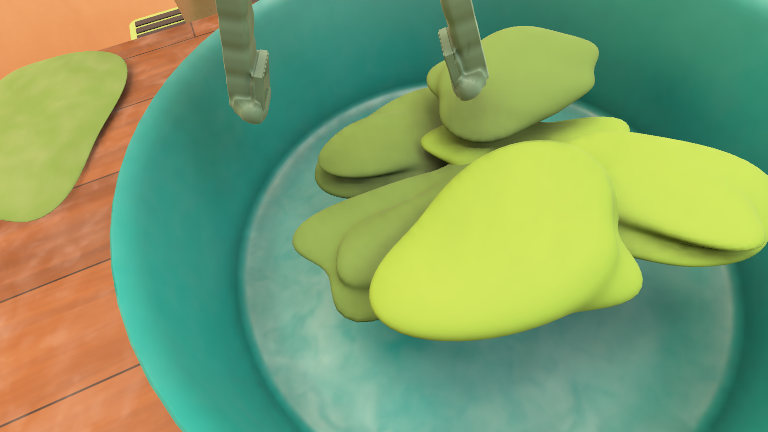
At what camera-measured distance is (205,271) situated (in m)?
0.331

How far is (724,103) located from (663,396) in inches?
10.75

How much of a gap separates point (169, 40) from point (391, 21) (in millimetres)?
465

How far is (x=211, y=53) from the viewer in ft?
1.156

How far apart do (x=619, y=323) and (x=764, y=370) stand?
9.5 centimetres

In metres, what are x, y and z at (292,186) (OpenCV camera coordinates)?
(-0.112, -0.036, 0.475)

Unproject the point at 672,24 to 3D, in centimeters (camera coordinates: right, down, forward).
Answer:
(28.1, -18.6, 37.8)

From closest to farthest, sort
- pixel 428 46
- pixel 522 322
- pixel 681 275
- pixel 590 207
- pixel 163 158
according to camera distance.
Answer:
pixel 522 322, pixel 590 207, pixel 163 158, pixel 681 275, pixel 428 46

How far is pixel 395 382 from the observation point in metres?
0.340

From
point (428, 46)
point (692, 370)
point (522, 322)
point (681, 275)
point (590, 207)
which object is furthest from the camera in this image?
point (428, 46)

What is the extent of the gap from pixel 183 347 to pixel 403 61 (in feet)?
1.413

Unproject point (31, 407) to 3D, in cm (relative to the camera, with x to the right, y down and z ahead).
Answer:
(-32.7, 17.7, 36.0)

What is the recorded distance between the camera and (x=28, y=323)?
40.8 centimetres

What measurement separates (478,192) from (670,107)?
31.9 centimetres

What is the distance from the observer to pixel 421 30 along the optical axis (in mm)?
488

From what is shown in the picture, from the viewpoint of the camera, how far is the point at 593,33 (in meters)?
0.437

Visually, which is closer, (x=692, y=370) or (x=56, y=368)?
(x=692, y=370)

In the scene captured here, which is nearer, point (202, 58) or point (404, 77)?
point (202, 58)

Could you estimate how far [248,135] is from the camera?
42.2 centimetres

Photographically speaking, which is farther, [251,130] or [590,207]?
[251,130]

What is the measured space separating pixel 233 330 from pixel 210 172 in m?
0.148

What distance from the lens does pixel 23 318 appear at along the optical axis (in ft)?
1.351

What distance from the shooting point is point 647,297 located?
1.188 ft
